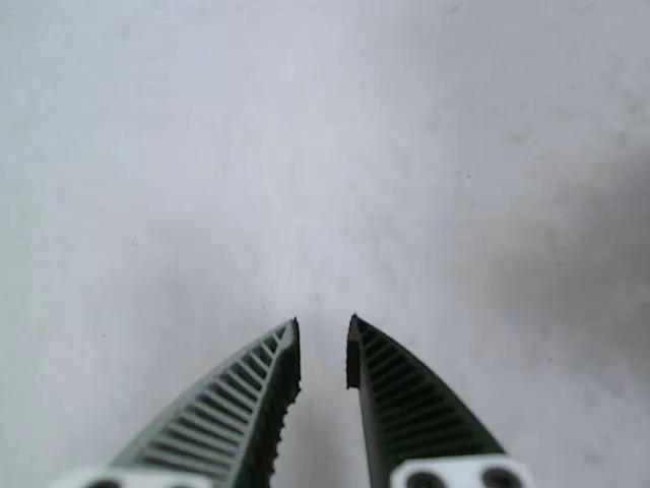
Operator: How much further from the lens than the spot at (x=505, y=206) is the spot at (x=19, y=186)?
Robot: I'd say 2.6 in.
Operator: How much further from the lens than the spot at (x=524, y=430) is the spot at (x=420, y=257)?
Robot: I'd say 1.1 in.
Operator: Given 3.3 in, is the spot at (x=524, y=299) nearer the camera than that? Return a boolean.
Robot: False
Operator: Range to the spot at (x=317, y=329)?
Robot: Somewhere near 7.7 in.
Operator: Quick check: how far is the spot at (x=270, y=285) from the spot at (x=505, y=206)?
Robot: Around 4.2 in, point to point.
